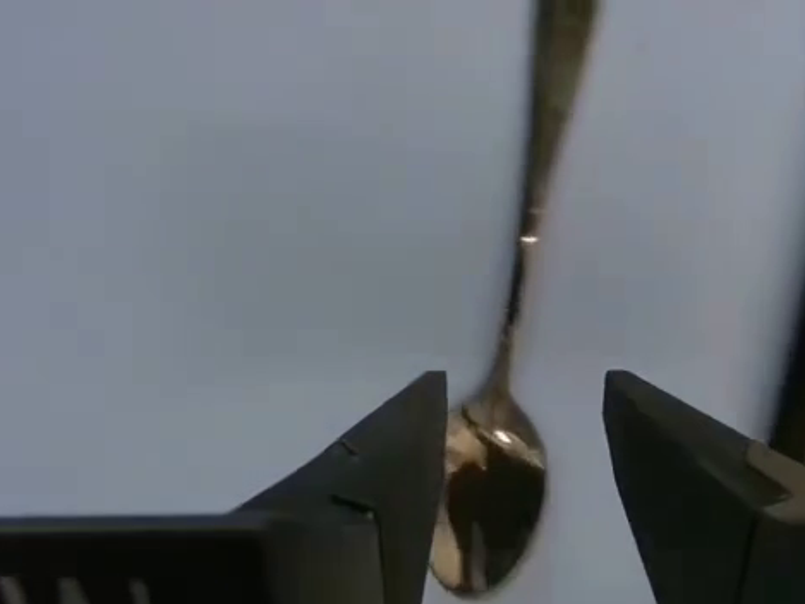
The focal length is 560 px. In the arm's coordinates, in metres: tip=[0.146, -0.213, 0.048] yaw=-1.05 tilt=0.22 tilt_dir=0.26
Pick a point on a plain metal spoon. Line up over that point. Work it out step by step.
Plain metal spoon: at (495, 465)
Going straight down, the gripper lands at: (511, 343)
Offset right in the picture ≈ -0.004 m
Offset up in the picture ≈ -0.038 m
Picture right, in the arm's axes = (cos(yaw), sin(yaw)) = (cos(-1.05), sin(-1.05)) = (0.498, -0.867)
Picture up, in the arm's axes = (-sin(yaw), cos(yaw)) = (0.867, 0.498)
Move = offset right · picture right + offset up · picture up = -0.004 · (0.498, -0.867) + (-0.038) · (0.867, 0.498) = (-0.035, -0.015) m
Target = tip + move = (0.146, -0.213) + (-0.035, -0.015) = (0.111, -0.228) m
Distance to move = √((-0.035)² + (-0.015)²) = 0.038 m
Lined up before the move (within 0.02 m)? 0.038 ≥ 0.02, so no
